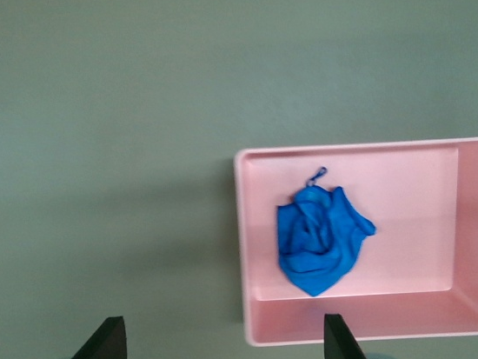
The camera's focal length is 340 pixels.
<question>Tell me whether the blue cloth trash near column 323, row 232 is left or right of the end effector.
a: right b: left</question>
<answer>a</answer>
<question>How far past the fingertips, in the pointing direction, is the pink bin near column 431, row 275?
a: 68 centimetres b: 15 centimetres c: 32 centimetres</question>
<answer>c</answer>
<question>sideways move needed to align with the pink bin near column 431, row 275?
a: left 29 centimetres b: right 29 centimetres</question>
<answer>b</answer>
<question>In the direction the gripper is pointing, how far off is the blue cloth trash near column 323, row 232?
a: 55 centimetres b: 29 centimetres</question>
<answer>b</answer>
